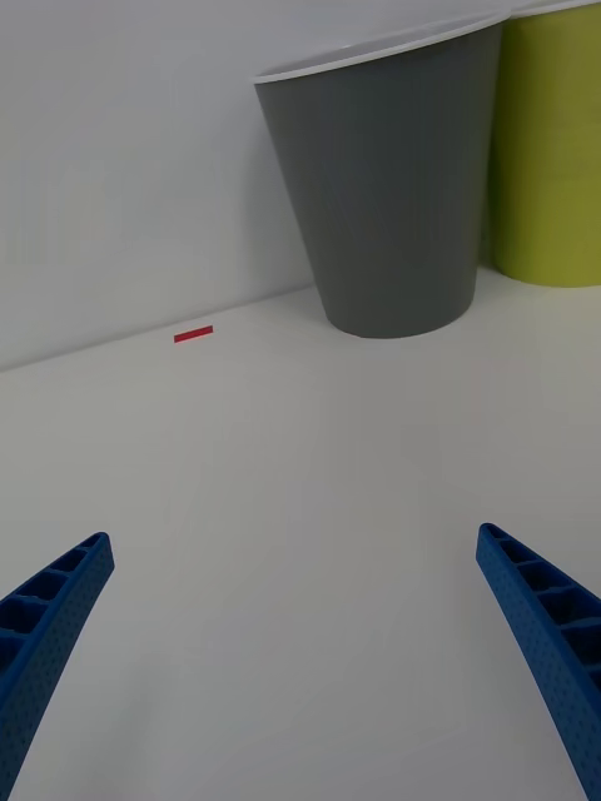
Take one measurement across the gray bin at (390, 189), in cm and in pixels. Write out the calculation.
Real span ≈ 27.9 cm
Edge pixels: (377, 40), (452, 321)
Span in pixels = √((452 - 377)² + (321 - 40)²) = 291 px
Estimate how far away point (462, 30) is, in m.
0.32
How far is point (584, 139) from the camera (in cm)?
39.8
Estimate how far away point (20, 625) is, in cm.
11.7
